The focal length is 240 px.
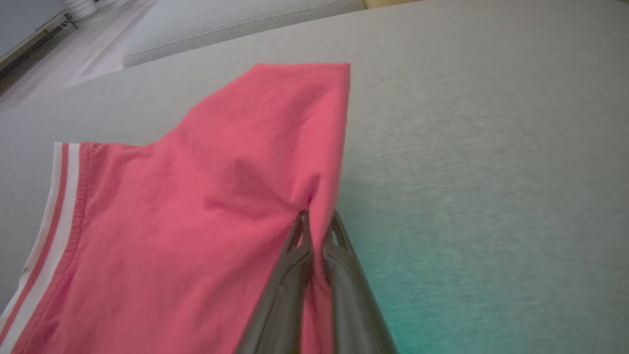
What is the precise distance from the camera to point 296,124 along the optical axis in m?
0.105

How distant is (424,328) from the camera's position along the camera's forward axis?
113 millimetres

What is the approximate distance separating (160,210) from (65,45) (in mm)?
2994

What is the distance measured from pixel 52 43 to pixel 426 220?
3.457 meters

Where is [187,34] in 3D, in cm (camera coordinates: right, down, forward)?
(-25.9, -33.1, 48.3)

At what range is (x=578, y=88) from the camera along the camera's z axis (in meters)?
0.167

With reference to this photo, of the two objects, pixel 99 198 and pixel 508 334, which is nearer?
pixel 508 334

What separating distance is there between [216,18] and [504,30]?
501 mm

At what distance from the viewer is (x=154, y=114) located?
0.233 m

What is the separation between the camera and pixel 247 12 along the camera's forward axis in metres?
0.471

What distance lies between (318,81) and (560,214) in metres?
0.144

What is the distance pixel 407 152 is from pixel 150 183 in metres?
0.165

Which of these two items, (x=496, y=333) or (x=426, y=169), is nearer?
(x=496, y=333)

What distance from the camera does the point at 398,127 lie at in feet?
0.560

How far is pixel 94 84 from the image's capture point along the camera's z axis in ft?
1.075

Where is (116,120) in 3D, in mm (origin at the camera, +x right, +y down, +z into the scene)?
(-203, -78, 241)

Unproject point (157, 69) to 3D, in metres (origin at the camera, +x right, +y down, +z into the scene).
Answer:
(-0.203, -0.164, 0.305)

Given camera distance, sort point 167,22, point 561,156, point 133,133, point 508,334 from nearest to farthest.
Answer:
1. point 508,334
2. point 561,156
3. point 133,133
4. point 167,22

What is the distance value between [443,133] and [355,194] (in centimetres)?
7.5

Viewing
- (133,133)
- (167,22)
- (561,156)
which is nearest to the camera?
(561,156)

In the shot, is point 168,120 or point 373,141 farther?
point 168,120

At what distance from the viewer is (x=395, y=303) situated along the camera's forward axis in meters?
0.120

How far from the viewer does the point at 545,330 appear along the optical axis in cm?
10.5
